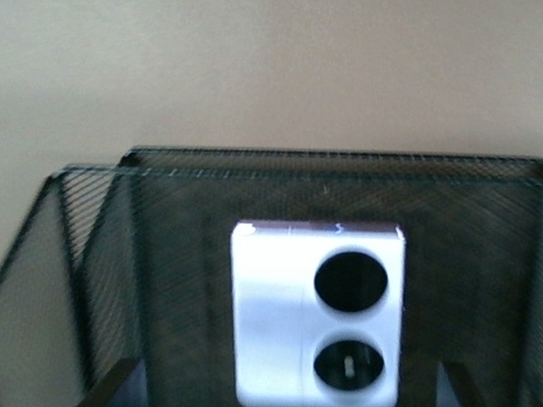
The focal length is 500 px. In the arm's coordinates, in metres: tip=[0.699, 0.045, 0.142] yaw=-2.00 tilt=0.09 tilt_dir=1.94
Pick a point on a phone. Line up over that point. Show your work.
Phone: pixel (316, 319)
Where the gripper would land: (311, 307)
Error right in the picture ≈ 0.002 m
Error up in the picture ≈ -0.005 m
Picture right, in the arm's axes = (cos(yaw), sin(yaw)) = (cos(-2.00), sin(-2.00)) = (-0.416, -0.909)
Picture up, in the arm's axes = (-sin(yaw), cos(yaw)) = (0.909, -0.416)
Move = error right * picture right + error up * picture up = 0.002 * (-0.416, -0.909) + (-0.005) * (0.909, -0.416) = (-0.005, 0.000) m
Target = tip + move = (0.699, 0.045) + (-0.005, 0.000) = (0.694, 0.045) m
Length of the move = sqrt((-0.005)^2 + 0.000^2) = 0.005 m
Lined up before the move (within 0.02 m)? 0.005 < 0.02, so yes
